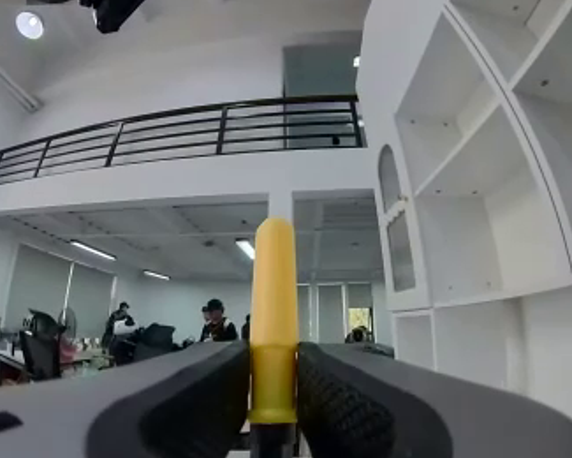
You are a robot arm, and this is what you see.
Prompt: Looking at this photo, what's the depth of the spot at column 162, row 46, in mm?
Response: The camera is 3413 mm from the spot at column 162, row 46.

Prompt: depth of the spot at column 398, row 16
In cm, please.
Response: 126 cm.

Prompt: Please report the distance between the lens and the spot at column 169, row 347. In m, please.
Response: The depth is 1.81 m.

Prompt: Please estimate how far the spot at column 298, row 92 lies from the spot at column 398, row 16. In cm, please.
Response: Around 298 cm, point to point.

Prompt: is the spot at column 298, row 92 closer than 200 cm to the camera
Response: no

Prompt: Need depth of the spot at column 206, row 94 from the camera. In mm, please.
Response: Roughly 3185 mm from the viewpoint.

